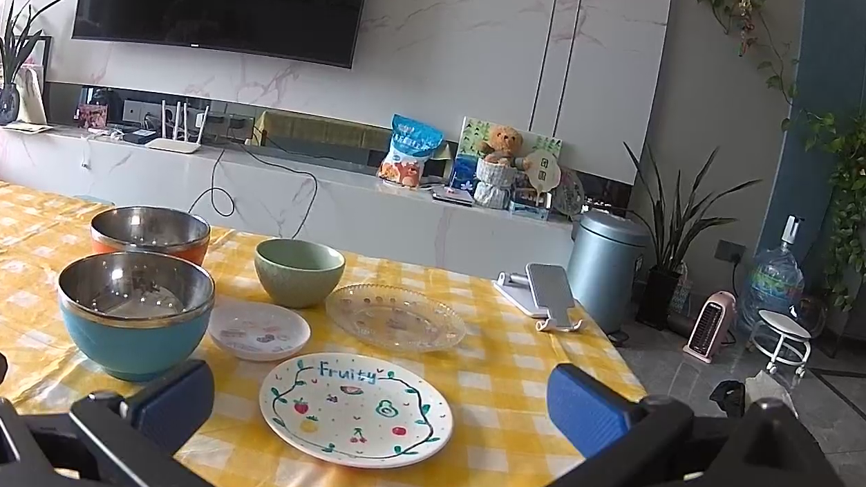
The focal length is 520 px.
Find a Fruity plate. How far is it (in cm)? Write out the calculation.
Pixel: (356, 412)
Endpoints: (259, 391), (452, 431)
Apparent size = √((452 − 259)² + (431 − 391)²) = 197 px
True size ≈ 14.1 cm
Distance = focal length × true size ÷ apparent size = 520 × 14.1 ÷ 197 = 37.2 cm
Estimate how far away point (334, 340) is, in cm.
47.9
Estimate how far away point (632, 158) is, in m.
1.842
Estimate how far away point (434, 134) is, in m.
1.831
